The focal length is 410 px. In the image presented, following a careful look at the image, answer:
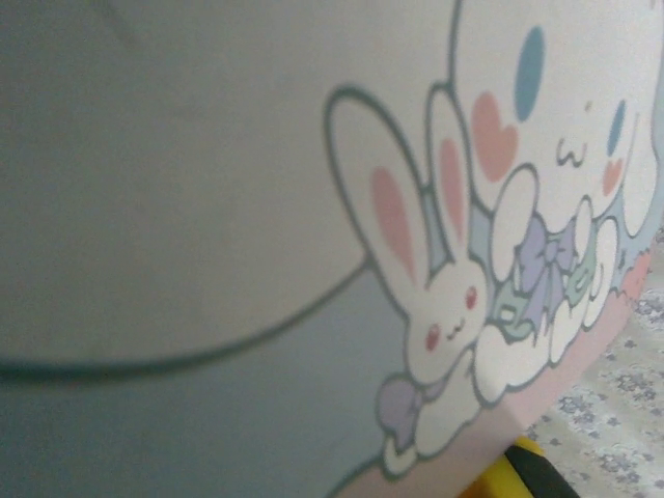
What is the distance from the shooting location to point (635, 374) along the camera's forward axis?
590mm

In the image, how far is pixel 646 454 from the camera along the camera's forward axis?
56.0cm

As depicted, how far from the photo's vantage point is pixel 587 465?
58.2cm

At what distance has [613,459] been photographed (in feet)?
1.880

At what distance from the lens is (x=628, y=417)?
0.579m

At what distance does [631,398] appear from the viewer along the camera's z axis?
584 mm

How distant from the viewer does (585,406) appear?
1.979ft

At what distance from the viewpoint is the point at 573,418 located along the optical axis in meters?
0.605
